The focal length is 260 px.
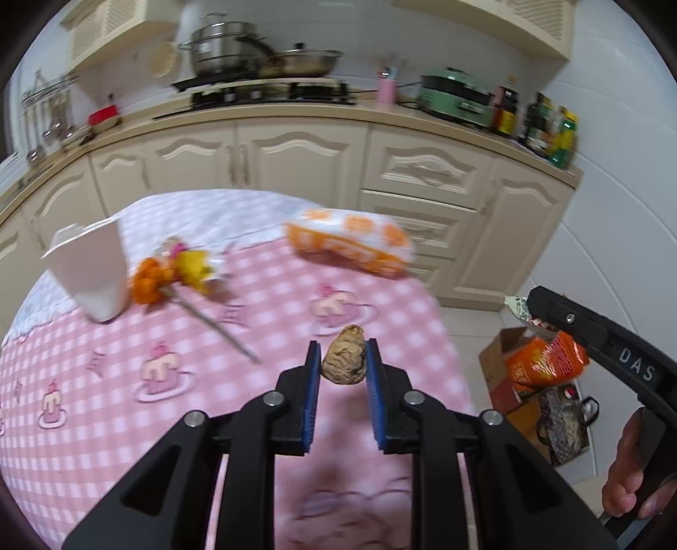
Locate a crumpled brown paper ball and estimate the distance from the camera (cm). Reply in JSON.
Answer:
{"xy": [344, 362], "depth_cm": 11.7}

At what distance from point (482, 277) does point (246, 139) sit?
1.052 metres

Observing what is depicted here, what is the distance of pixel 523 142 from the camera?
2.481 feet

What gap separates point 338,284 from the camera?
0.234 m

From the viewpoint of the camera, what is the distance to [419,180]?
0.747 meters

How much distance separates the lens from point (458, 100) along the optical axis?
0.631m

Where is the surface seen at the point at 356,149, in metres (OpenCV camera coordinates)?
(0.046, -0.390, 0.694)

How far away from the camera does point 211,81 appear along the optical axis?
0.646 meters

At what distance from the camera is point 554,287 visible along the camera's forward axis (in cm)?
78.9

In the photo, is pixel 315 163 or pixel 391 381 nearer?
pixel 391 381

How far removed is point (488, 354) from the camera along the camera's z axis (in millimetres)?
901

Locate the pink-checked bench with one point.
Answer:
(106, 402)

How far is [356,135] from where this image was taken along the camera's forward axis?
663mm

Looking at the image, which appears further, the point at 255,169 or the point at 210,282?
the point at 255,169

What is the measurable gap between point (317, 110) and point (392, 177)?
0.307m

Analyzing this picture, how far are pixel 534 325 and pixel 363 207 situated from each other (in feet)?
2.481

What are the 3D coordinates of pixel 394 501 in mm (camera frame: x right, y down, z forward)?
(32, 129, 111)

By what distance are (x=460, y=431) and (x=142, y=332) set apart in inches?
9.29

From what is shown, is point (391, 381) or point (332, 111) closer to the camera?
point (391, 381)
